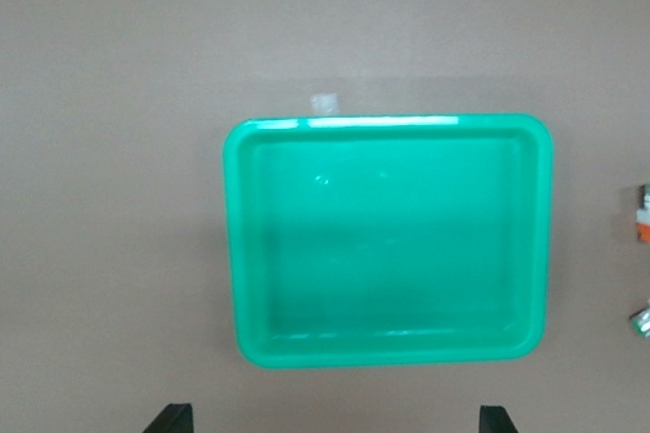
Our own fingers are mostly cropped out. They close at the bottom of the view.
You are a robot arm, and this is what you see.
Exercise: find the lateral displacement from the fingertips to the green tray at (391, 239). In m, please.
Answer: Probably 0.035 metres right.
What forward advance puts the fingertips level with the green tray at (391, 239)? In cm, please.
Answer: 36.8 centimetres forward.
